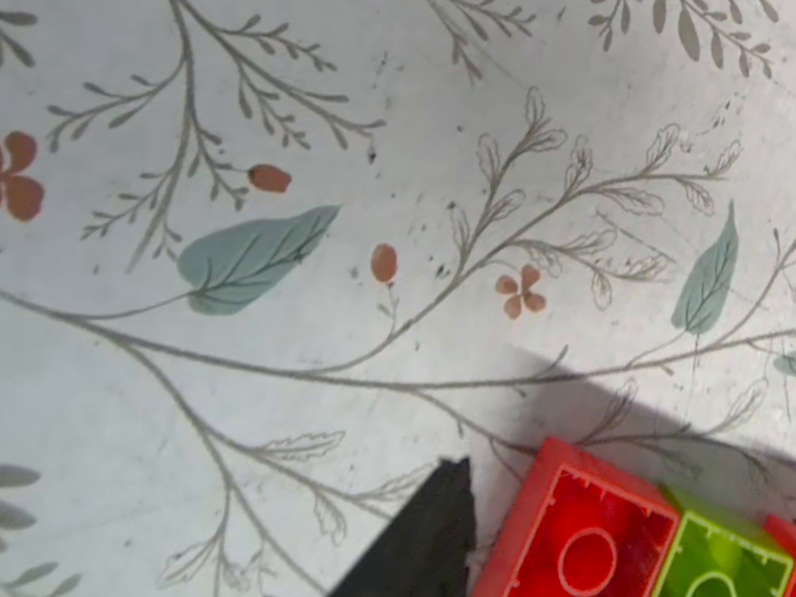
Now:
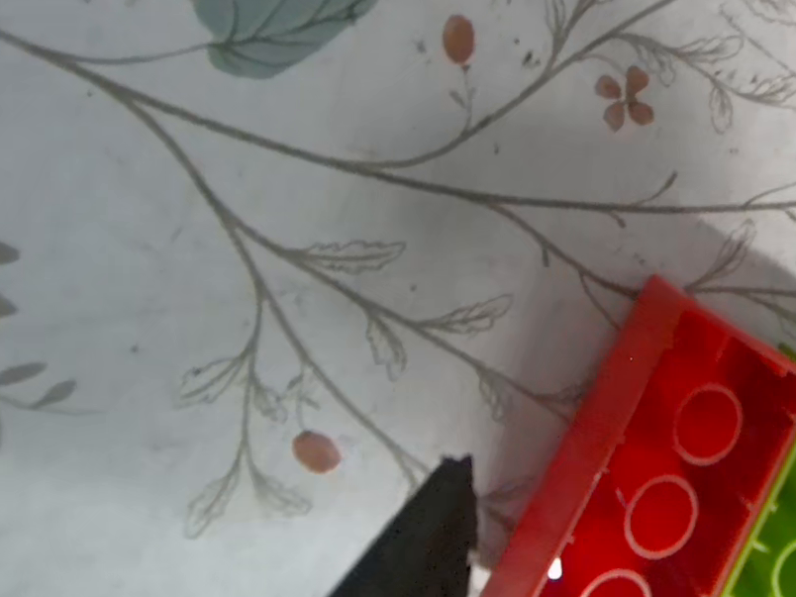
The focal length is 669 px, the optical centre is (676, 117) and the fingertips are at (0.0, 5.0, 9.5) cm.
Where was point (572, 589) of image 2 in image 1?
out of view
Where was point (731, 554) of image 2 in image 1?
out of view
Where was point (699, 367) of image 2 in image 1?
[580, 514]
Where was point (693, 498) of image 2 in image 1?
out of view
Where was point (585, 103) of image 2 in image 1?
[488, 300]
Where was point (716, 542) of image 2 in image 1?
out of view
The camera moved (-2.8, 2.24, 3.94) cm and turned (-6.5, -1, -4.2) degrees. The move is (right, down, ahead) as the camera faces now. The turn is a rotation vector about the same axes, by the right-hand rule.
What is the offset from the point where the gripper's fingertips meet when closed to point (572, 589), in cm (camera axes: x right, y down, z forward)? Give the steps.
In image 1: out of view, so can't triangulate
Depth: about 11.3 cm
Right of the camera: about -1.8 cm
Down from the camera: about 7.5 cm
Offset = (right, down, depth) - fingertips = (-1.8, 7.5, 11.3) - (0.0, 5.0, 9.5) = (-1.8, 2.5, 1.8) cm
Would closing now pinch that exact spot? no
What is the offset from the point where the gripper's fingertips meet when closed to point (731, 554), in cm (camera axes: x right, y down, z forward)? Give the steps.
In image 1: out of view, so can't triangulate
Depth: about 11.5 cm
Right of the camera: about 0.9 cm
Down from the camera: about 7.1 cm
Offset = (right, down, depth) - fingertips = (0.9, 7.1, 11.5) - (0.0, 5.0, 9.5) = (0.9, 2.1, 2.0) cm
Would closing now pinch that exact spot? no
